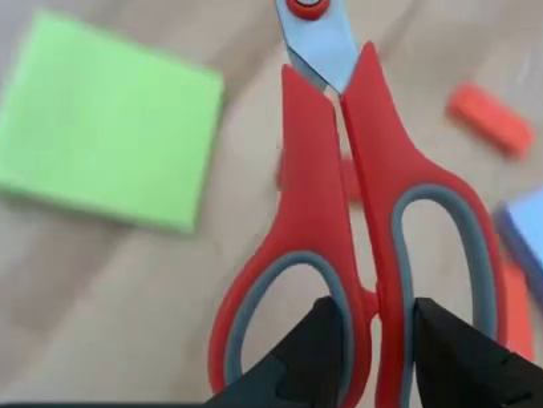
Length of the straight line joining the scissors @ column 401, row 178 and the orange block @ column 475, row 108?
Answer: Somewhere around 6.0 in.
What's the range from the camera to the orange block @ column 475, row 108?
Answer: The depth is 9.1 in.
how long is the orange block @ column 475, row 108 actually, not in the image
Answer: close to 2.0 in
